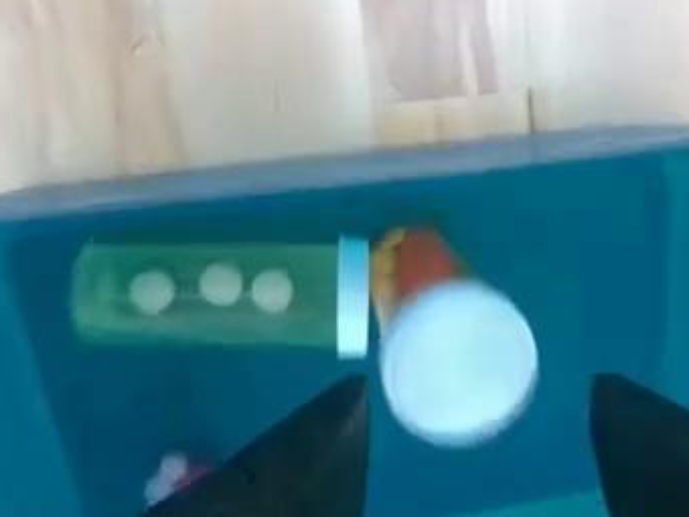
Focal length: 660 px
Measured from the camera, the farther of point (57,69) and point (286,459) is point (57,69).
Measured from the camera, the farther of point (375,410) and point (319,11) is point (375,410).
Measured from the camera, the farther of point (138,313) and point (483,376) is point (138,313).
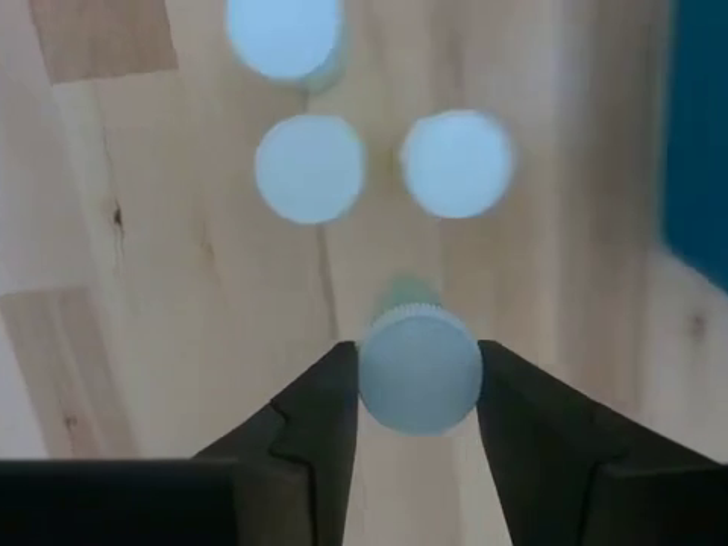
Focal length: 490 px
Measured from the camera, the farther of point (18,251) and point (712,129) is point (18,251).
Measured from the camera, the farther of point (284,270) and point (326,493) is point (284,270).
Measured from the camera, the farther of point (555,519) and point (91,131) is point (91,131).
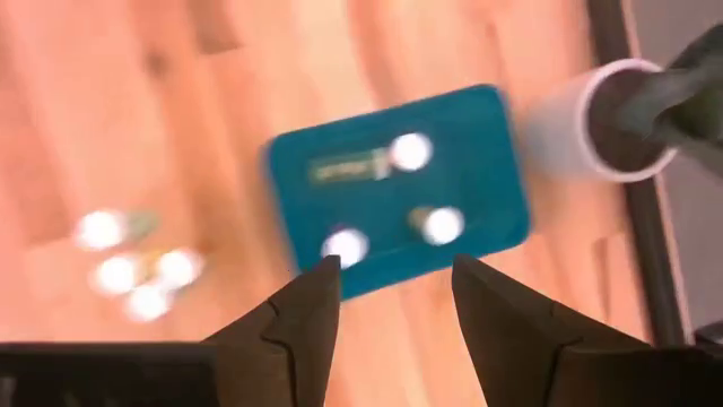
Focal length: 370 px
Measured from the camera, the farther of point (410,328) and point (506,202) is point (410,328).
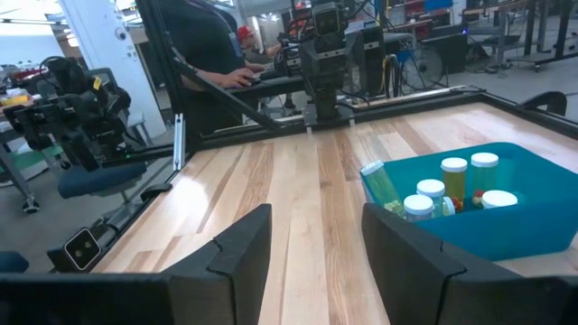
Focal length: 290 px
Measured from the camera, the farther of point (197,217) and point (396,233) is point (197,217).
